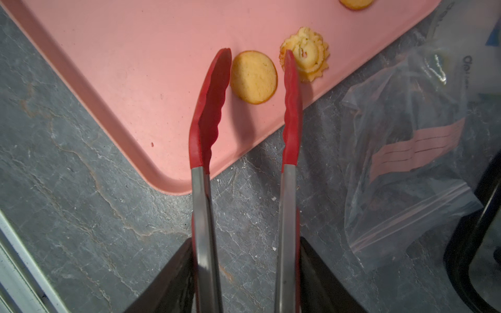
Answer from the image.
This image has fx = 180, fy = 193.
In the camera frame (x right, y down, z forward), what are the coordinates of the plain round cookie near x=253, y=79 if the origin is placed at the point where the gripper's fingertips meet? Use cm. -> [0.5, -10.8, 5.5]
